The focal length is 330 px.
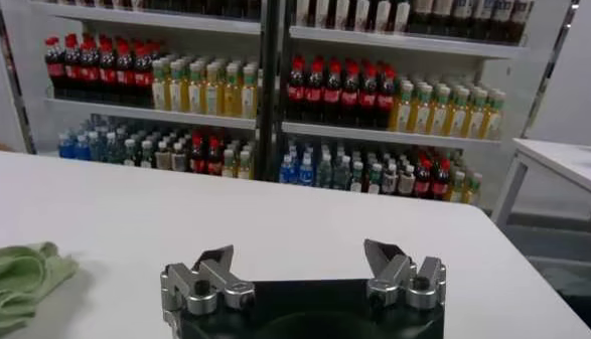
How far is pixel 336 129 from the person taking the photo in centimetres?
134.8

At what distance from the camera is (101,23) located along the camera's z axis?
1.55 meters

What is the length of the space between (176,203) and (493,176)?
1.39 meters

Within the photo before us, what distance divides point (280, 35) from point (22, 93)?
1.04 meters

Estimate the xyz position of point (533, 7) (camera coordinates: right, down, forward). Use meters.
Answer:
(0.849, -0.578, 1.207)

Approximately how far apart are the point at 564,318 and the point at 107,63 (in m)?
1.55

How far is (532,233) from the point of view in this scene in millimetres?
2199

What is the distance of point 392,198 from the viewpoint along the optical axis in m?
0.66

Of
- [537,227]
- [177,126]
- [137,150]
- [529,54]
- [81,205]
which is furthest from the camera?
[537,227]

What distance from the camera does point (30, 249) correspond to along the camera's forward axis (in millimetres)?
347

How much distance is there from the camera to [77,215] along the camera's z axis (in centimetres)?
50.5

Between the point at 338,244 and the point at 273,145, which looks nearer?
the point at 338,244

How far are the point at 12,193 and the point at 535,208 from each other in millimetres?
2695

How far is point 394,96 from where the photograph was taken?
1.36m

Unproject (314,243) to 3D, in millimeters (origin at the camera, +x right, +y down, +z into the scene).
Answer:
(28, 111, 495)

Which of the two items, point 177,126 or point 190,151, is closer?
point 190,151

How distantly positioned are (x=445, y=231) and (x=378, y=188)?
0.89 metres

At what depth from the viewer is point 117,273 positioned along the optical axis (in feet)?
1.33

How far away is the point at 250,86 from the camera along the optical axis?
1341mm

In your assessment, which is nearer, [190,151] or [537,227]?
[190,151]

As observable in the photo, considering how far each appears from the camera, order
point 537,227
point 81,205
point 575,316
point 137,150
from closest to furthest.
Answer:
1. point 575,316
2. point 81,205
3. point 137,150
4. point 537,227

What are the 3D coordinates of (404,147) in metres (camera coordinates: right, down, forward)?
(0.516, -0.104, 1.591)

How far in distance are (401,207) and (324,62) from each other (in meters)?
1.05
